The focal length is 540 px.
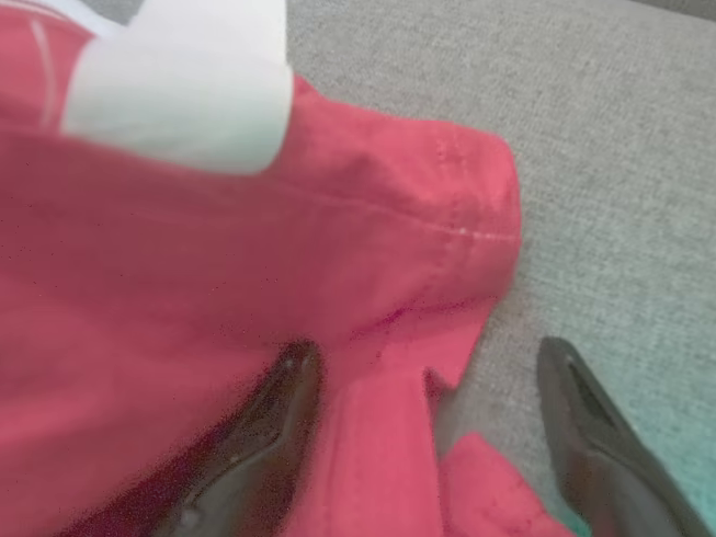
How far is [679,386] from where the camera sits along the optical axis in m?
0.088

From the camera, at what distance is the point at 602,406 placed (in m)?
0.079

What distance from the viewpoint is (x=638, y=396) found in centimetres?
8.9

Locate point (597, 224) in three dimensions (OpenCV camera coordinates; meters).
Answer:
(0.050, -0.010, 0.110)

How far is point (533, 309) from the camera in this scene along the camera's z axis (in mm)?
102

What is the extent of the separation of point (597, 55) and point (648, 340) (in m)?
0.085

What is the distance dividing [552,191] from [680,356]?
0.045 m

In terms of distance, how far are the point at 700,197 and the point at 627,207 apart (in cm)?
1.6

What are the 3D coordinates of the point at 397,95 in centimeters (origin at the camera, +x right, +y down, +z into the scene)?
(1.0, -4.4, 14.2)

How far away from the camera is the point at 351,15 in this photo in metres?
0.164

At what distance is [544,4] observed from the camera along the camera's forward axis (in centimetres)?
15.7

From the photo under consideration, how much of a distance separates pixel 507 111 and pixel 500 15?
41 millimetres

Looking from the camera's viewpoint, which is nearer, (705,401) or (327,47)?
(705,401)

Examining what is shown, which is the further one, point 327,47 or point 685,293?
point 327,47

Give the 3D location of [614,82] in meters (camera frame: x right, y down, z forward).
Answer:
(0.065, -0.047, 0.134)

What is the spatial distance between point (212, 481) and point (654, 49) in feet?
0.484

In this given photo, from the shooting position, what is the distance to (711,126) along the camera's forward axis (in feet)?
0.398

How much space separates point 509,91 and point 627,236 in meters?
0.051

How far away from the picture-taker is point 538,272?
0.107 m

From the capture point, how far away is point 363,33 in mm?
159

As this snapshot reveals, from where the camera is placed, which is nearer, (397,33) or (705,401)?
(705,401)
